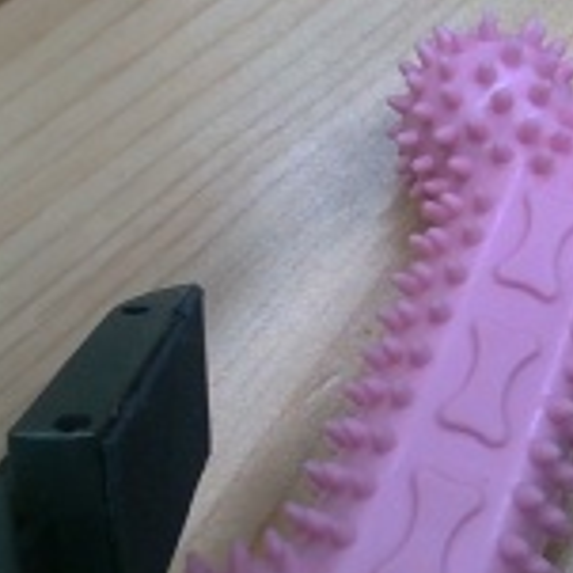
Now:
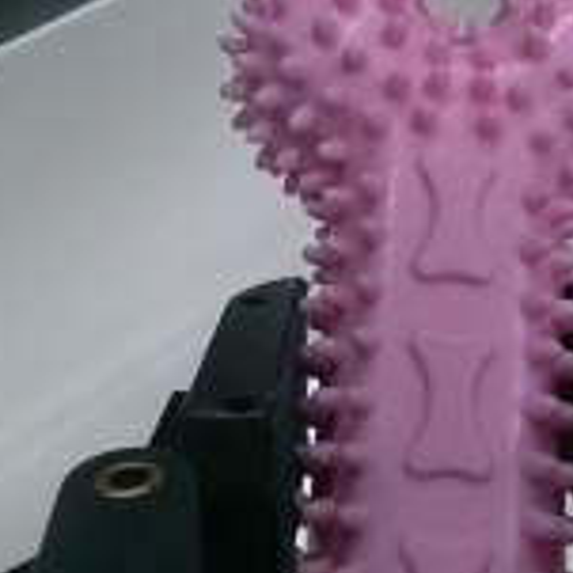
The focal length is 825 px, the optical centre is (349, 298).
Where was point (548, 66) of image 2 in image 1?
moved
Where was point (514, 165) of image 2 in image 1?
moved
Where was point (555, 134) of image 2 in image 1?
moved
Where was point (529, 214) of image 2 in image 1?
moved
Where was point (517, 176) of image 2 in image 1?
moved
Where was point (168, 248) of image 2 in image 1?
out of view
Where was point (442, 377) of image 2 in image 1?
moved
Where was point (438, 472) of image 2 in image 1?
moved
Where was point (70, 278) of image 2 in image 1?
out of view
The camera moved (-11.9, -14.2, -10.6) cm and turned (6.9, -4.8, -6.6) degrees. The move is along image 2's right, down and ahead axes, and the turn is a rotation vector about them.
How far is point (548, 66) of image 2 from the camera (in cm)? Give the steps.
Same point in image 1: it moved, so can't triangulate
Depth ≈ 8.7 cm
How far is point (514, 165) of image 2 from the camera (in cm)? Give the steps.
Same point in image 1: it moved, so can't triangulate
Depth ≈ 8.6 cm
